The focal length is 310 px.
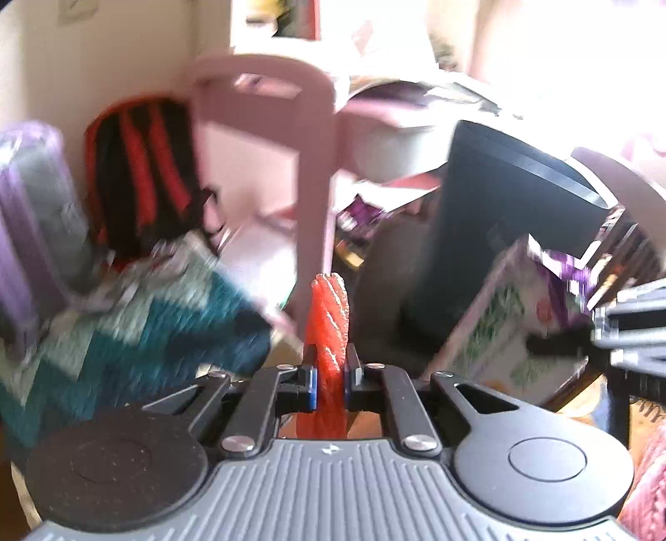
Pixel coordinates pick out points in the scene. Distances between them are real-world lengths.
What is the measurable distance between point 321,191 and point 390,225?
31.2 cm

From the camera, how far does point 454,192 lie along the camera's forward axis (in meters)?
0.31

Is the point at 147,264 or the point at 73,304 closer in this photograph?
the point at 73,304

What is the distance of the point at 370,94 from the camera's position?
0.41 m

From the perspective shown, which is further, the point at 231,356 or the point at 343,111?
the point at 231,356

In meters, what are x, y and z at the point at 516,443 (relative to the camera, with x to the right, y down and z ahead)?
(0.042, 0.038, 0.054)

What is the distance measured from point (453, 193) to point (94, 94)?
2.347 ft

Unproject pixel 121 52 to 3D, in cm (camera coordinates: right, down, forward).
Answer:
(-45.1, -48.5, 42.6)

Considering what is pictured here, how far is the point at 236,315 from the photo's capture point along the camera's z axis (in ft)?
1.80

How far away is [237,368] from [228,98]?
0.50m

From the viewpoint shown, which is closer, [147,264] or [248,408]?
[248,408]

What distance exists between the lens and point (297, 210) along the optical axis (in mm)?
461

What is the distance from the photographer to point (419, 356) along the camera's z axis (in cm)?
44.1

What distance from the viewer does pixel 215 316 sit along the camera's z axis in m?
0.54

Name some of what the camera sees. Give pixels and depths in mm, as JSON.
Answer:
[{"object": "ribbed red-orange wrapper", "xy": [329, 333], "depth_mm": 127}, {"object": "pink chair", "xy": [291, 125], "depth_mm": 404}]

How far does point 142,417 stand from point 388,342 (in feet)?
1.39

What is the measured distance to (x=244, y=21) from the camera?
0.44 m

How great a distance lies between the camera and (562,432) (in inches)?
2.02
